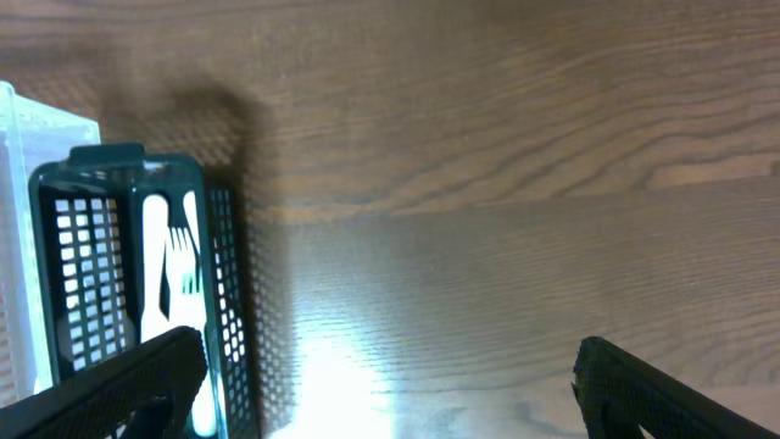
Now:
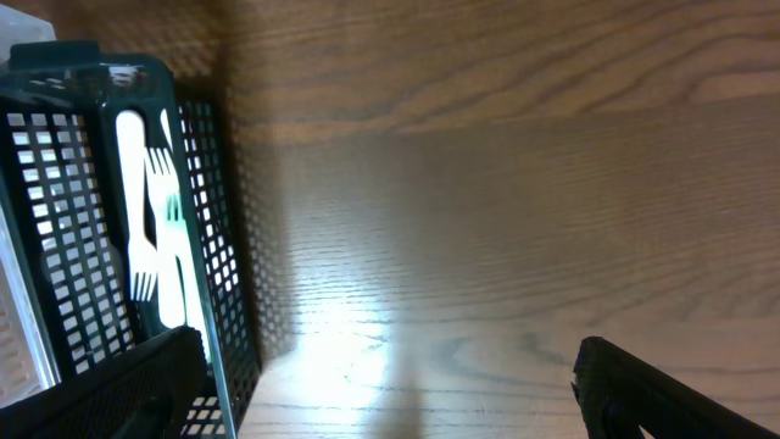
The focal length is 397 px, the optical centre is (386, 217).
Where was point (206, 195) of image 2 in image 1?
[221, 272]
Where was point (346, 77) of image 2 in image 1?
[349, 167]
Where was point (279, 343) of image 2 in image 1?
[280, 414]
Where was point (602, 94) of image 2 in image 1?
[571, 181]
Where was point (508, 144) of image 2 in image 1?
[492, 224]
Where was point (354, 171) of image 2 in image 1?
[354, 248]
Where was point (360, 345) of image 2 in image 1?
[358, 414]
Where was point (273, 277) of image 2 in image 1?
[277, 348]
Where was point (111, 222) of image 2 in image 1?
[129, 295]
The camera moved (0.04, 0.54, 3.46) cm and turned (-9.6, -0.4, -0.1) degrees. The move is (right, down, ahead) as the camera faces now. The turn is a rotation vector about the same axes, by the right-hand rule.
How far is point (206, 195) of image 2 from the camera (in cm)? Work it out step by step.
Same point in image 1: (221, 272)
Lens distortion: small
Corrected for the turn = (221, 272) rotated by (9.6, 0.4, 0.1) degrees = (226, 205)
Parallax in x = 226 − 206 = 20 px
Pixels from centre = 226 − 386 = -160 px
Depth = (focal length × move right − pixels from centre × move ahead) / parallax = (397 × 0.04 − (-160) × 3.46) / 20 = (15.88 − (-553.6)) / 20 = 569.48 / 20 = 28.5 cm
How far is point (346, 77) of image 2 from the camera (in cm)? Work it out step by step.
Same point in image 1: (349, 167)
Lens distortion: small
Corrected for the turn = (349, 167) rotated by (9.6, 0.4, 0.1) degrees = (351, 97)
Parallax in y = 97 − 77 = 20 px
Pixels from centre = 97 − 217 = -120 px
Depth = (focal length × move down − pixels from centre × move ahead) / parallax = (397 × 0.54 − (-120) × 3.46) / 20 = (214.38 − (-415.2)) / 20 = 629.58 / 20 = 31.5 cm
